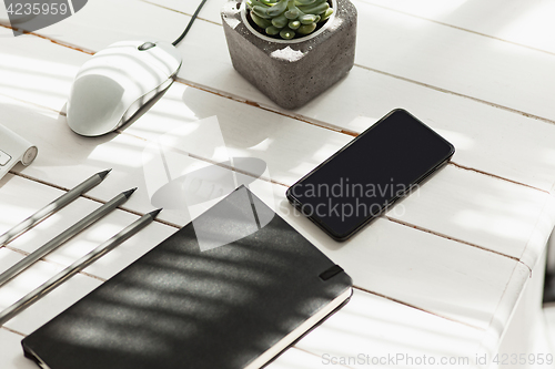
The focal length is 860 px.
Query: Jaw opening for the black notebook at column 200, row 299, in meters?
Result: It's about 0.114 meters across.
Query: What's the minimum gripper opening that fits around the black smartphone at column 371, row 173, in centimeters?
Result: Looks like 6.4 centimeters.
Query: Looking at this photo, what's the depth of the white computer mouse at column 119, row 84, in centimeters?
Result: I'd estimate 77.5 centimeters.
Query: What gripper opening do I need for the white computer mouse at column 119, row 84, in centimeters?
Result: Somewhere near 6.5 centimeters.
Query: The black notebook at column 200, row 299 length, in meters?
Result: Best guess, 0.253 meters.
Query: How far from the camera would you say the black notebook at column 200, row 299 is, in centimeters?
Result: It's about 68.2 centimeters away.
